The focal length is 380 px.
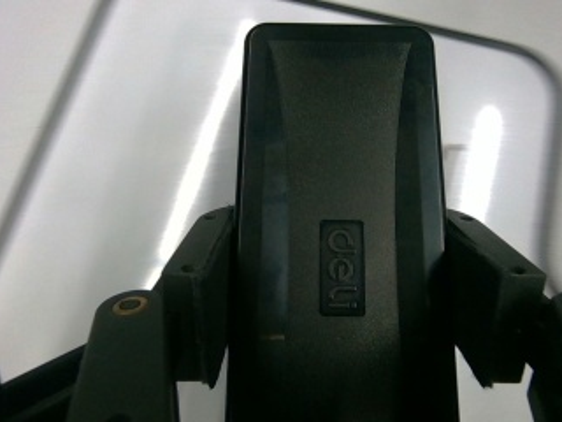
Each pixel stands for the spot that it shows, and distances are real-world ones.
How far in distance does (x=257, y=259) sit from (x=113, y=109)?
0.286 ft

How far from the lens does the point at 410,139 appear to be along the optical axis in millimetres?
81

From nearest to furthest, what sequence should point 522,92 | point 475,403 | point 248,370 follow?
1. point 248,370
2. point 475,403
3. point 522,92

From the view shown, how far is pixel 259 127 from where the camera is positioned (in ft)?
0.27

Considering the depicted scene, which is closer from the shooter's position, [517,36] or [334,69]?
[334,69]

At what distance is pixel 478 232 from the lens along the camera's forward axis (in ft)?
0.25

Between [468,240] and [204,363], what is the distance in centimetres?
5.4

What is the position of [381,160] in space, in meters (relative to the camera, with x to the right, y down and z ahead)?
(0.022, -0.011, 0.080)

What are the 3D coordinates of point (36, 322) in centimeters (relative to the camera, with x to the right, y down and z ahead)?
(-7.4, 3.4, 11.9)

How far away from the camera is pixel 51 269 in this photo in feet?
0.40

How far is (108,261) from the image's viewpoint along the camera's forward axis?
121 mm

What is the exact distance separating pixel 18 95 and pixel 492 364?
16.5cm

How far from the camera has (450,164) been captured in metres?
0.12

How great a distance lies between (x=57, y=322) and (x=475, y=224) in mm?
121

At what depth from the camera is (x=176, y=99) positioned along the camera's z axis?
0.13 m

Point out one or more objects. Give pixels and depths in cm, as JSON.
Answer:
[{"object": "black eraser block", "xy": [336, 218], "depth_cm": 7.8}]

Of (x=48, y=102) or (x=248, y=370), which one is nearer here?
(x=248, y=370)

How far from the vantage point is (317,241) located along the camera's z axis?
77mm
